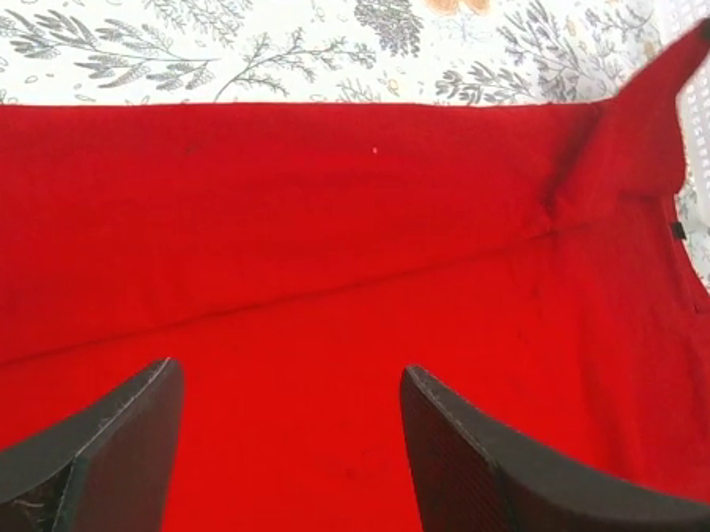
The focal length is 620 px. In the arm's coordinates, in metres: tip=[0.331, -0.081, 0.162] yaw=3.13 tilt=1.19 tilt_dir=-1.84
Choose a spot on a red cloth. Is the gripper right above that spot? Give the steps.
Red cloth: pixel (298, 251)
Where the gripper would land: (111, 407)
Offset right in the image ≈ 0.091 m
Offset up in the image ≈ 0.085 m
Image right, in the arm's axes = (cos(yaw), sin(yaw)) = (cos(3.13), sin(3.13)) = (-1.000, 0.012)
Image up, in the arm's axes = (-sin(yaw), cos(yaw)) = (-0.012, -1.000)
Move = offset right × image right + offset up × image up = 0.091 × (-1.000, 0.012) + 0.085 × (-0.012, -1.000) = (-0.092, -0.084) m
New position = tip + move = (0.331, -0.081) + (-0.092, -0.084) = (0.239, -0.165) m
Distance to move = √((-0.092)² + (-0.084)²) = 0.125 m
Lined up (within 0.02 m)? 0.125 ≥ 0.02, so no
